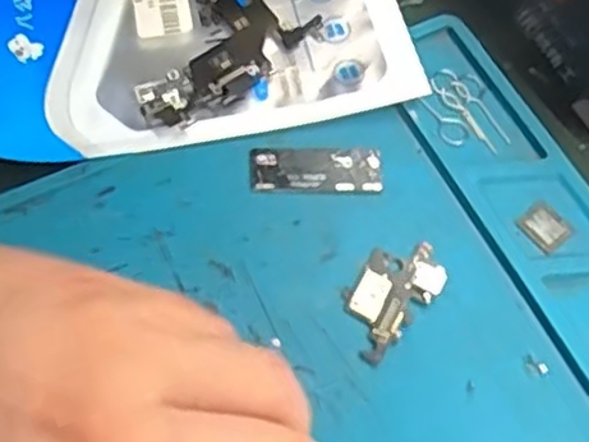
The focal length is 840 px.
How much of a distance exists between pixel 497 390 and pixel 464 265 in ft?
0.126

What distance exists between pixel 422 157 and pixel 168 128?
0.285 feet

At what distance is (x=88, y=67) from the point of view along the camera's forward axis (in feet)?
0.935

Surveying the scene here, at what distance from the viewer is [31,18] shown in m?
0.288

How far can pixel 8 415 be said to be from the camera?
0.533 feet

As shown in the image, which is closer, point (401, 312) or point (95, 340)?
point (95, 340)

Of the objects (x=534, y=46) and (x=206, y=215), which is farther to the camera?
(x=534, y=46)

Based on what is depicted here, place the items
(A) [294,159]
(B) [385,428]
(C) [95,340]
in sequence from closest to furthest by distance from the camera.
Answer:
(C) [95,340] → (B) [385,428] → (A) [294,159]

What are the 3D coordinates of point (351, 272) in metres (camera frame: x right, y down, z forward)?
(0.017, 0.016, 0.272)

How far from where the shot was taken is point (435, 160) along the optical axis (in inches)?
11.43

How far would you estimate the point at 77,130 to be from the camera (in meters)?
0.278

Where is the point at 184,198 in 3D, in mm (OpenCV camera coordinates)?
(-37, -8, 275)

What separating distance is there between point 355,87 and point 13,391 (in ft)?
0.562

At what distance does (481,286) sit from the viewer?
275mm

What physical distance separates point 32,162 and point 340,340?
113 mm

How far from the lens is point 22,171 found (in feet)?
0.873

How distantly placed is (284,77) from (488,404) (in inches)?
4.84

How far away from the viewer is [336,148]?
288mm

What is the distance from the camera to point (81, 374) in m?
0.173

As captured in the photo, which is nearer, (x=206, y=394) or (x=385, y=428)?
(x=206, y=394)

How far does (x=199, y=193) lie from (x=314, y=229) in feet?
0.129

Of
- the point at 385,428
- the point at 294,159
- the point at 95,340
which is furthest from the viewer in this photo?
the point at 294,159

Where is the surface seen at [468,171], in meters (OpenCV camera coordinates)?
(0.057, -0.017, 0.289)
